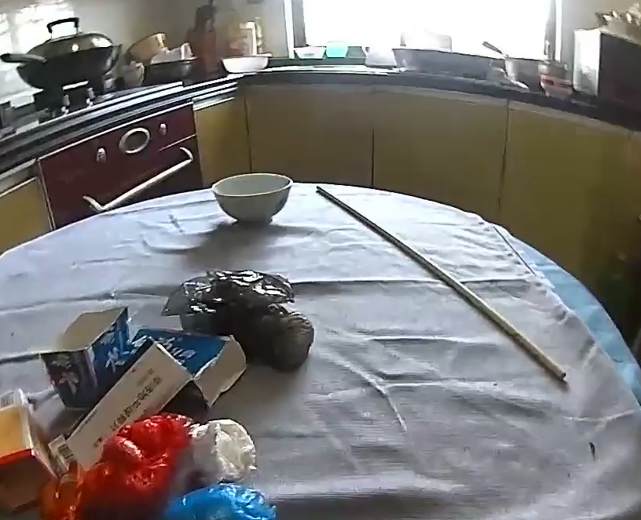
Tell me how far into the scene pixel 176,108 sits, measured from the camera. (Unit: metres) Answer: ~1.16 m
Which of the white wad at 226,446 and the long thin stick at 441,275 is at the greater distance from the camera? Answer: the long thin stick
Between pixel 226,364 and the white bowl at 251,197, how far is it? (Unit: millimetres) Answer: ~339 mm
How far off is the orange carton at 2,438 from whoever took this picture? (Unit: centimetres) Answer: ~26 cm
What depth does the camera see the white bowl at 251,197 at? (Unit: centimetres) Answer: ~66 cm
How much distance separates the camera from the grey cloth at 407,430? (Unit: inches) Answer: ~13 in
